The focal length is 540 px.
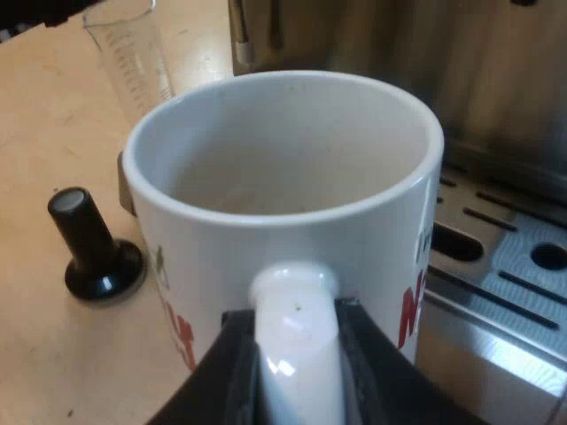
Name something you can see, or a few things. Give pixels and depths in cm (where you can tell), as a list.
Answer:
- measuring glass (134,54)
- tamper (93,248): 33.7 cm
- white mug (283,203): 19.2 cm

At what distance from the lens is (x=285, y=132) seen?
180mm

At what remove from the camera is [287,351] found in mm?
95

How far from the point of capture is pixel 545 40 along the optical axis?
0.27 metres

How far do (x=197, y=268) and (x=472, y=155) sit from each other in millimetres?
252

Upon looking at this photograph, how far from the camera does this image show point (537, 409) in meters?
0.24

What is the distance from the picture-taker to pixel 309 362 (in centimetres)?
9.4

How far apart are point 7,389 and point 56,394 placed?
3.1 centimetres

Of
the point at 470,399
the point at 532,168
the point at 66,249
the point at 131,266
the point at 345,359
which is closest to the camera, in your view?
the point at 345,359

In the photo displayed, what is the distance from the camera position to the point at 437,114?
0.34 metres

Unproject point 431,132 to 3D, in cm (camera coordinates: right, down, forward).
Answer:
(3.7, -2.3, 14.1)

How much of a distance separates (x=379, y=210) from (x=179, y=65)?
1.677ft

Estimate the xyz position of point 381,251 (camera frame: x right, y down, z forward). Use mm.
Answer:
(21, 7, 128)

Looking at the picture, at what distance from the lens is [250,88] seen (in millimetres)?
171

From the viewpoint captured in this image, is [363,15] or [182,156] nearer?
[182,156]

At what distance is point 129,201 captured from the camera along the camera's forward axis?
400mm

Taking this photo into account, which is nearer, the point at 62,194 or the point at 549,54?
the point at 549,54

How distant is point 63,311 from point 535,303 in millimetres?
279
